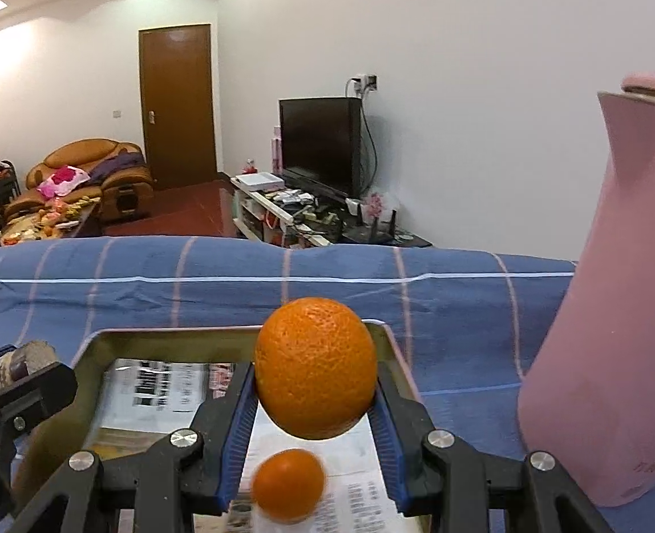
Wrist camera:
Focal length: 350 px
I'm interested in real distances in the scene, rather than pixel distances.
> Based on this photo, what's the distance between point x=96, y=183 and point x=485, y=447? A rough figure will do.
12 ft
> Is distance camera to point x=58, y=49 smaller than 4 ft? Reply YES or NO.
NO
> Can you tell how far point x=101, y=101 is from the camera? A rough figure will do.
10 ft
> Say how far point x=101, y=101 is from point x=59, y=183. A rough figure will do.
4 ft
> Guess how far point x=59, y=183 is from the lens. A rough figure will do.
8 ft
> Can you see whether point x=314, y=504 or point x=485, y=447 is farther from the camera?
Point x=485, y=447
